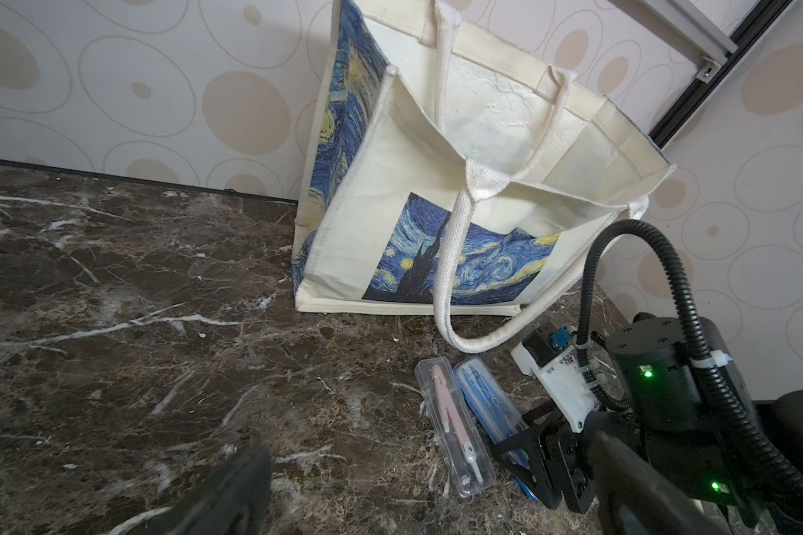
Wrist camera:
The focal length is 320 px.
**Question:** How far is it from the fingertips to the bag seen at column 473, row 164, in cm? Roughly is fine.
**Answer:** The bag seen at column 473, row 164 sits 16 centimetres from the gripper's fingertips.

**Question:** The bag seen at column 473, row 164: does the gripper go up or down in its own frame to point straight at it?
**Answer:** In the gripper's own frame, the vertical direction toward the bag seen at column 473, row 164 is up.

